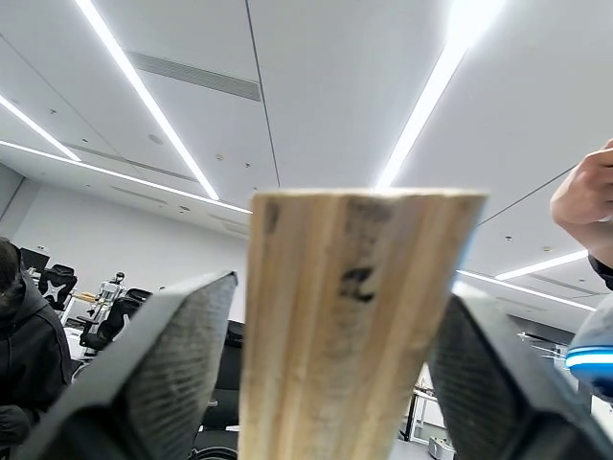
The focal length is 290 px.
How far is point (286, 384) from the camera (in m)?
0.08
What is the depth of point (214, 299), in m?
0.08
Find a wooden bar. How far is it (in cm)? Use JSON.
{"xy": [351, 267], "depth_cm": 6.1}
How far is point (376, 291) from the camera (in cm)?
6.3
